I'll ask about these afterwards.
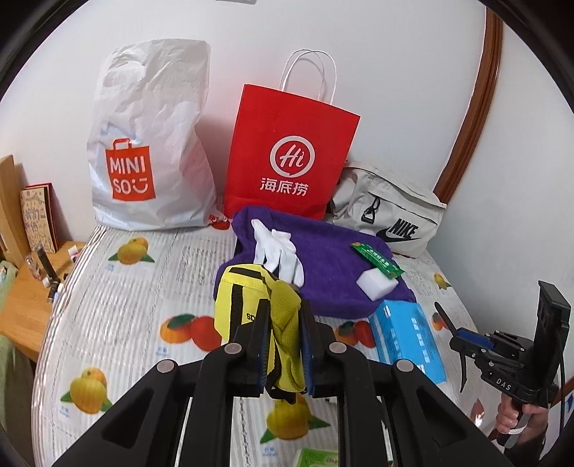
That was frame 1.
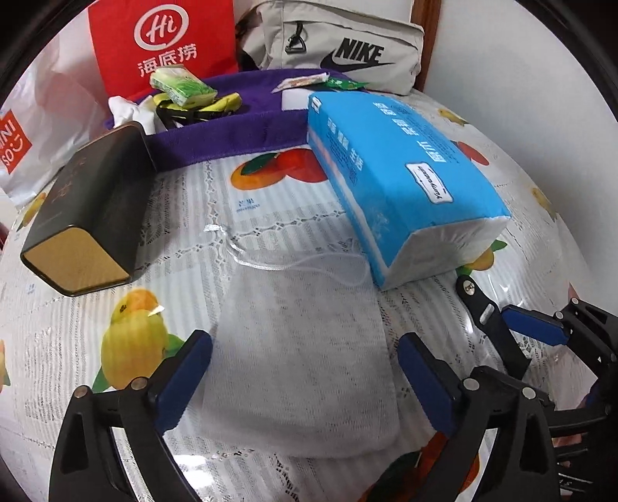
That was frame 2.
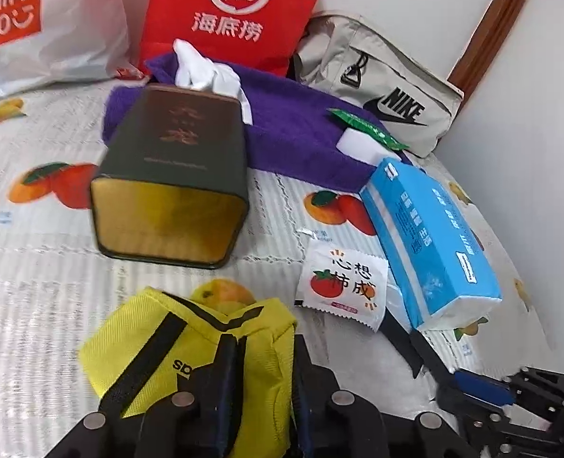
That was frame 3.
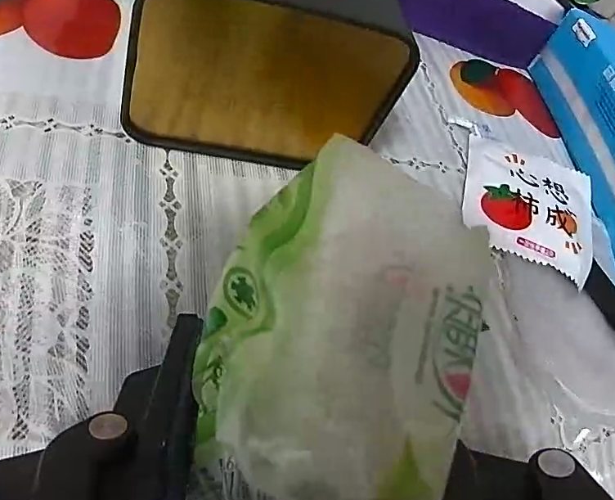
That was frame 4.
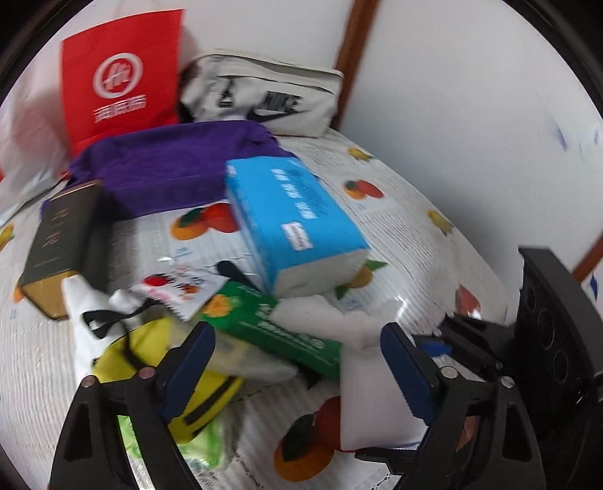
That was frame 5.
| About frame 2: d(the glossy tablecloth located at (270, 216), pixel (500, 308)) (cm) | 17.6 |
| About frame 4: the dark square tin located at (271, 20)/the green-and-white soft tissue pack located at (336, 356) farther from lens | dark square tin |
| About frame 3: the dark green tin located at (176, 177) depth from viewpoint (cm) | 12.5 |
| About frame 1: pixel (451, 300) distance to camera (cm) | 45.9 |
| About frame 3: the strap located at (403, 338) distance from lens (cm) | 18.9 |
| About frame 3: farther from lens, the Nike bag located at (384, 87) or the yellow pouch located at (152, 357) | Nike bag |
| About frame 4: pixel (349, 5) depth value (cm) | 12.4 |
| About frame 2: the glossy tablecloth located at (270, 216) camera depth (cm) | 15.6 |
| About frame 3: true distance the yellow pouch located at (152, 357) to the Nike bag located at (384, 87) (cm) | 48.3 |
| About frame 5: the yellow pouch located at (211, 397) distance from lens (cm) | 10.2 |
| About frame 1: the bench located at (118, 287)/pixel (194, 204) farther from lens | pixel (194, 204) |
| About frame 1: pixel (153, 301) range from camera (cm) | 26.6 |
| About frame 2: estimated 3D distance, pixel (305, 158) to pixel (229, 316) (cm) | 14.7 |
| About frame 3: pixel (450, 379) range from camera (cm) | 16.9 |
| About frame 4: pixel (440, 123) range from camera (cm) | 21.8 |
